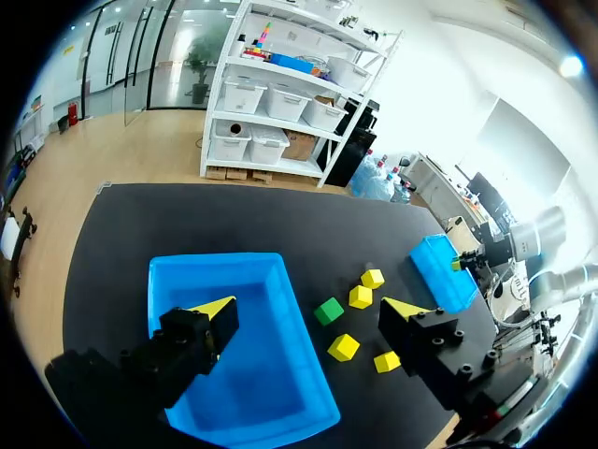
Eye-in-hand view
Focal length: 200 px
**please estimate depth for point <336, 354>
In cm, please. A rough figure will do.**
Point <336, 354> sits about 24cm away.

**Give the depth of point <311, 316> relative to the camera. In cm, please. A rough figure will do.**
About 28cm.

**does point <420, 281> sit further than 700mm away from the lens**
No

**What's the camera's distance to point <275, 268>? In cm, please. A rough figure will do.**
Roughly 25cm.

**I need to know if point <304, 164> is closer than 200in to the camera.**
Yes

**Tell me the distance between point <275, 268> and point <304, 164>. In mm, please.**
Approximately 1652mm.

